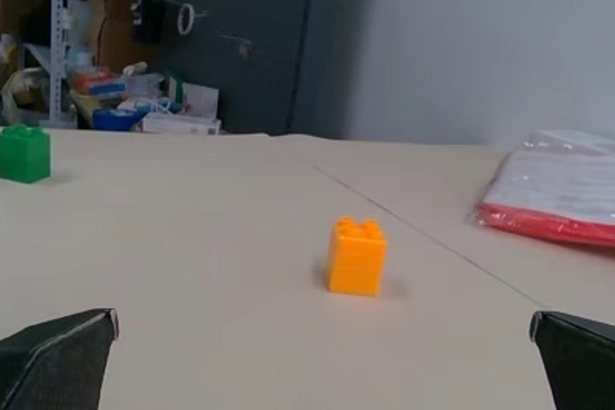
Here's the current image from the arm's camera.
Operator: 0.016 meters wide hole, the orange-yellow cube located at (356, 255) pass or not
[A] No
[B] Yes
Robot: A
Operator: Checking: how far is the orange-yellow cube located at (356, 255) from the green brick located at (20, 147)?
[A] 0.290 meters
[B] 0.511 meters
Robot: A
